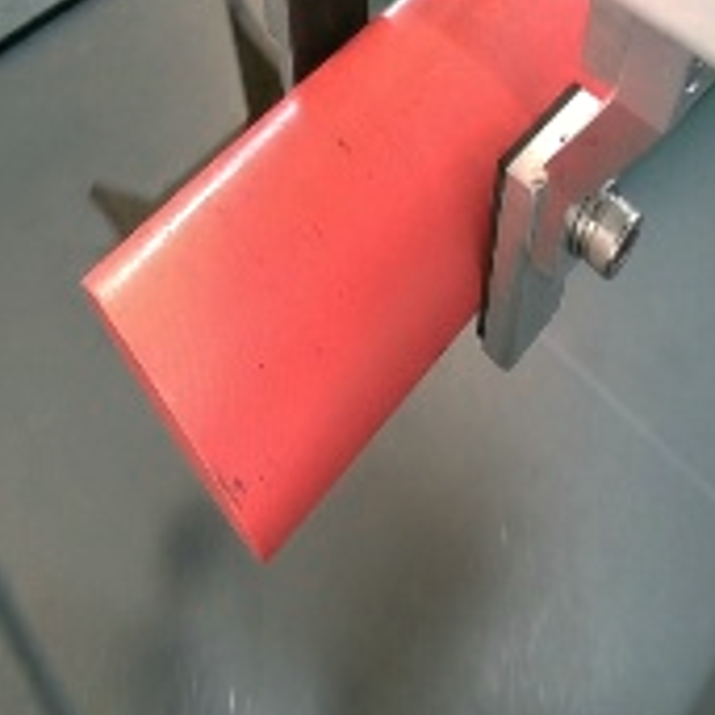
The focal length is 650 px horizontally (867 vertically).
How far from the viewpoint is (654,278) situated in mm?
341

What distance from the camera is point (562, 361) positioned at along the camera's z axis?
0.324 meters

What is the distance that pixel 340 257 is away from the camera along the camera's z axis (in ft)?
0.389

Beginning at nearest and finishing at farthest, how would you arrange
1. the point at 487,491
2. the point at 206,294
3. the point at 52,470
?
the point at 206,294 → the point at 487,491 → the point at 52,470

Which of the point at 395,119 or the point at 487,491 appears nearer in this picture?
the point at 395,119

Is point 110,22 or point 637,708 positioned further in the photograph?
point 110,22

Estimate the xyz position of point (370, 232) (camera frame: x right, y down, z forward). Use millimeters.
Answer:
(2, -17, 121)

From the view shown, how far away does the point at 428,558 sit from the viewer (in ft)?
0.947

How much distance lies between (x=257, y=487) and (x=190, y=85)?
1.176ft

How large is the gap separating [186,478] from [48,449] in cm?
7.2

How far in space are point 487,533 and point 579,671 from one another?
0.057 meters

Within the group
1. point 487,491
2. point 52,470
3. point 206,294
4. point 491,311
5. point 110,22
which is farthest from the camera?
point 110,22

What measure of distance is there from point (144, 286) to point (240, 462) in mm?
29

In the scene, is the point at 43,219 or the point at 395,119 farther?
the point at 43,219

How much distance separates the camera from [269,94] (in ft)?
1.187

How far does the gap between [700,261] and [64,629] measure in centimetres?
34.2

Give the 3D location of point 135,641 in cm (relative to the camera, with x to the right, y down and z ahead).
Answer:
(-9.5, 9.1, 28.3)

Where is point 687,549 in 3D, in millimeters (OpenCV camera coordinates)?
(145, 64, 280)

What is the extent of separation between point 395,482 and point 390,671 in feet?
0.208

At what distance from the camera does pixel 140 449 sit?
321 mm

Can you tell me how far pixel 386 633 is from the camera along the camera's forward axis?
0.277m

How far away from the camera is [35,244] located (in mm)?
381

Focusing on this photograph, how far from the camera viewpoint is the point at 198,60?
43.8 cm
